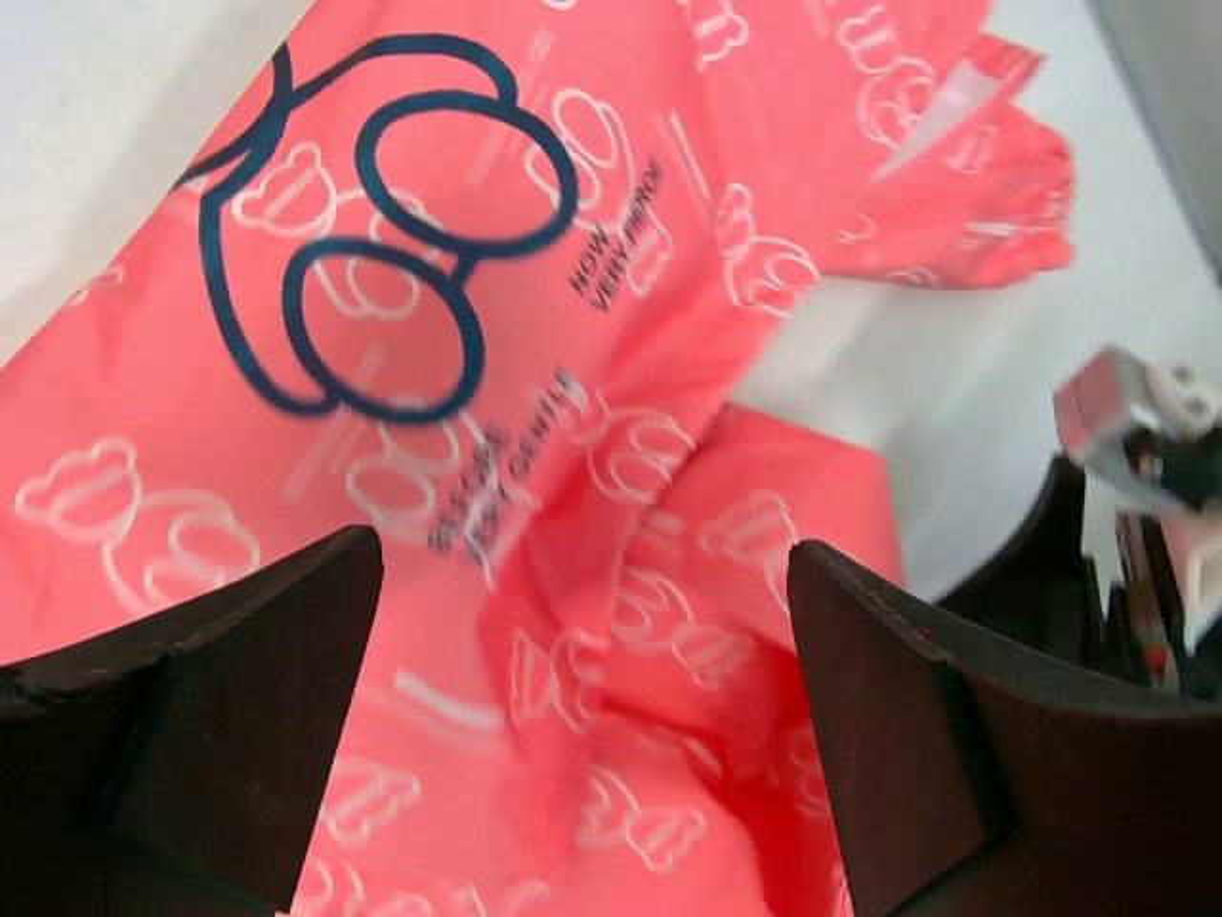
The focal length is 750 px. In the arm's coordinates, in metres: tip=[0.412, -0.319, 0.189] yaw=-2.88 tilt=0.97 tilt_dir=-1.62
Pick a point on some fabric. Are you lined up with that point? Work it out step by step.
Fabric: pixel (451, 297)
Going straight down, the gripper lands at: (428, 512)
Offset right in the picture ≈ -0.009 m (measured parallel to the ground, though from here the point appears right of the landing spot)
Offset up in the picture ≈ 0.069 m
Picture right, in the arm's axes = (cos(yaw), sin(yaw)) = (cos(-2.88), sin(-2.88)) = (-0.966, -0.259)
Picture up, in the arm's axes = (-sin(yaw), cos(yaw)) = (0.259, -0.966)
Move = offset right · picture right + offset up · picture up = -0.009 · (-0.966, -0.259) + 0.069 · (0.259, -0.966) = (0.027, -0.064) m
New position = tip + move = (0.412, -0.319) + (0.027, -0.064) = (0.439, -0.383) m
Distance to move = √(0.027² + (-0.064)²) = 0.069 m
Lined up (within 0.02 m)? 0.069 ≥ 0.02, so no
